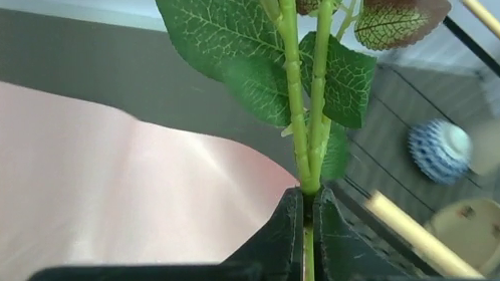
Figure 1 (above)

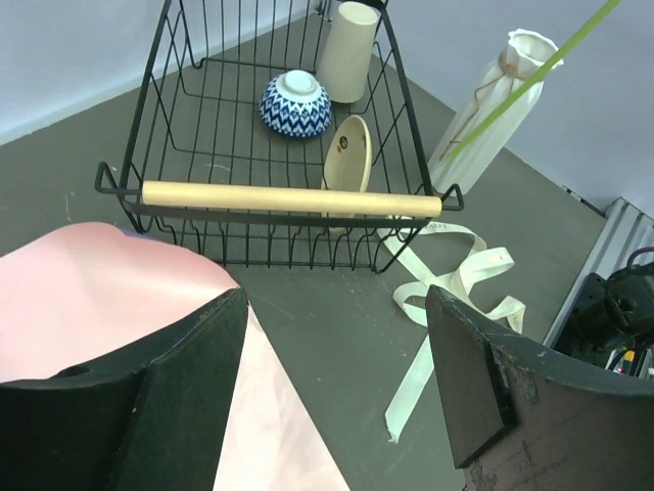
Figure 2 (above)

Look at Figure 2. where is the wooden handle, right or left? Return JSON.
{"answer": "left"}
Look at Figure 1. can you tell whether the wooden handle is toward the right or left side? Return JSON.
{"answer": "right"}
